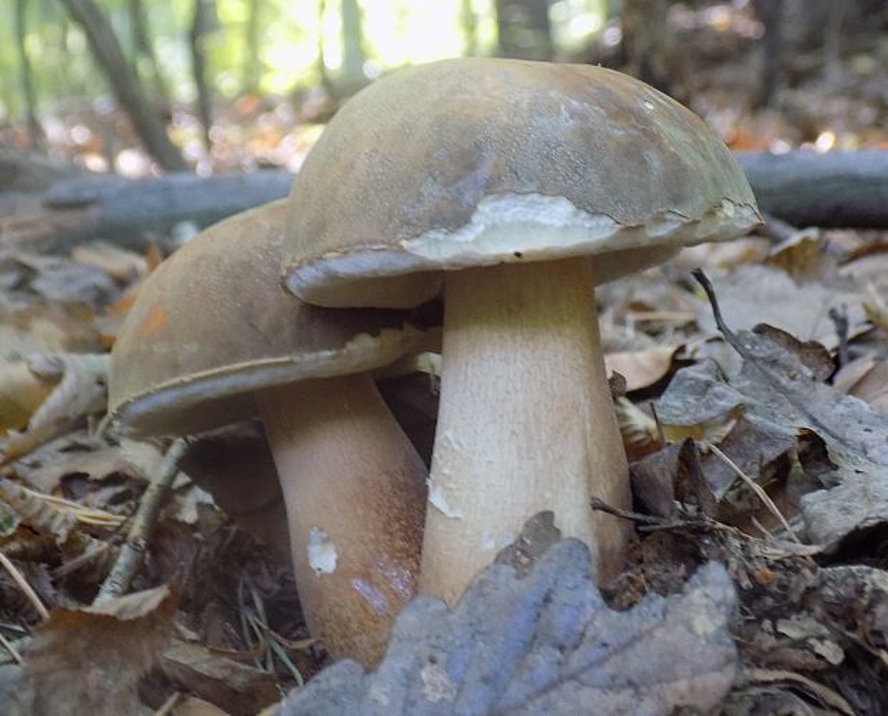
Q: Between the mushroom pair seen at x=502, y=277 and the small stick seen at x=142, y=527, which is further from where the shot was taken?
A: The small stick.
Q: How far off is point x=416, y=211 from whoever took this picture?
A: Approx. 260mm.
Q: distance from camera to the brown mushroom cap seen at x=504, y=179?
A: Approx. 257mm.
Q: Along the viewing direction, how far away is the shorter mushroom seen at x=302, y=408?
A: Approx. 328mm.
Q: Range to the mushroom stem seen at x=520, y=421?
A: Approx. 292mm.
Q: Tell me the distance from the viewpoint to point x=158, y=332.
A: Approx. 303mm.
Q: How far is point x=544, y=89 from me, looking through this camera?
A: Approx. 272mm.
